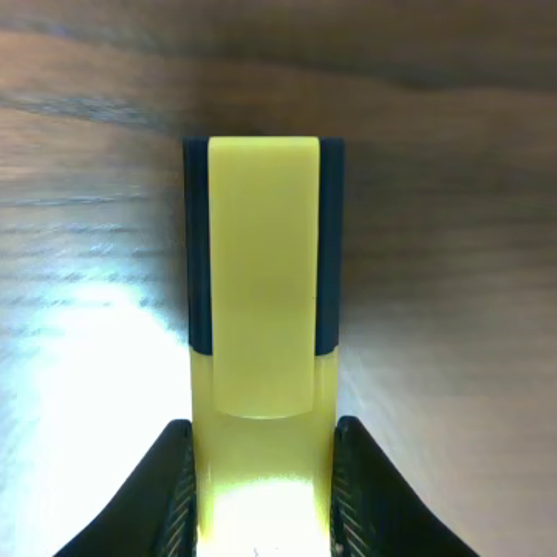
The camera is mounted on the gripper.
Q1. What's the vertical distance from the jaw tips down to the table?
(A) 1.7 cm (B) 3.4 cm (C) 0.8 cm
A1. B

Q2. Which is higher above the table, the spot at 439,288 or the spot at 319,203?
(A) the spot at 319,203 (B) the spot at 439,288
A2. A

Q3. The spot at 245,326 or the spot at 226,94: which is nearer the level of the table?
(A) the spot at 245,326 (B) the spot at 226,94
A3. B

